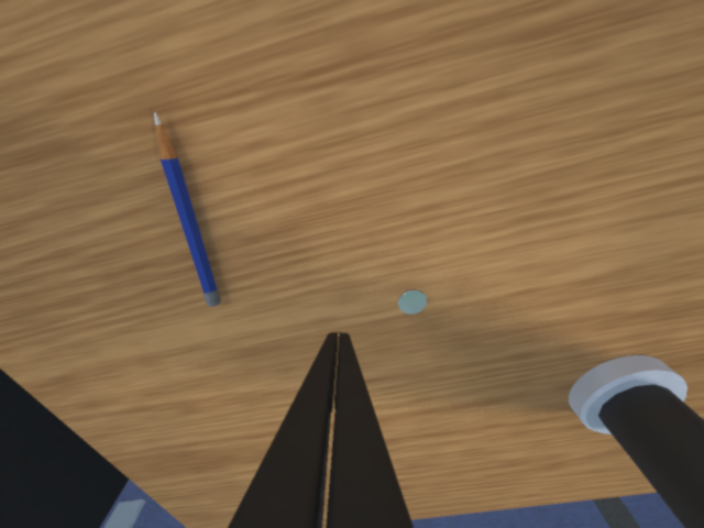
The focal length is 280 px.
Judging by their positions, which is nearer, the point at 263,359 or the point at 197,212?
the point at 197,212

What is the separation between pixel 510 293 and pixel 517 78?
0.15m

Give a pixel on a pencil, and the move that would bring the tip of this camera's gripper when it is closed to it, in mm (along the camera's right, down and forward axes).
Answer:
(186, 215), offset (-100, -72, 26)

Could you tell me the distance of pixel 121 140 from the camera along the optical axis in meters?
0.17

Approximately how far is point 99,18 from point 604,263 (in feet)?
1.15

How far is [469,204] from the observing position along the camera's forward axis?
190 mm

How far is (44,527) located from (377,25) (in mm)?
784

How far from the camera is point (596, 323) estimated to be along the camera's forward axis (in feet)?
0.79

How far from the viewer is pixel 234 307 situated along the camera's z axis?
230 millimetres

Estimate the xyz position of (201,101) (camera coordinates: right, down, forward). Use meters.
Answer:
(-0.086, -0.093, 0.162)

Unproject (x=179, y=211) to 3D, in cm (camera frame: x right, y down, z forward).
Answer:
(-11.1, -3.4, 18.2)

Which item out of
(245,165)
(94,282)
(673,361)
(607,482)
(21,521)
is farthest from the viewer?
(21,521)

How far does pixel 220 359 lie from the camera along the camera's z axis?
10.12 inches

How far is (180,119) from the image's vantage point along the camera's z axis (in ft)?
0.54

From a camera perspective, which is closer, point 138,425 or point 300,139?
point 300,139

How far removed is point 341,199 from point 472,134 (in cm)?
8.9

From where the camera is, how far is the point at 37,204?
0.19 m

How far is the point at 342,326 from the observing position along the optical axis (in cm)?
23.9

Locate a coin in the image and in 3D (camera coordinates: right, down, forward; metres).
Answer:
[411, 301], at (0.048, 0.030, 0.225)
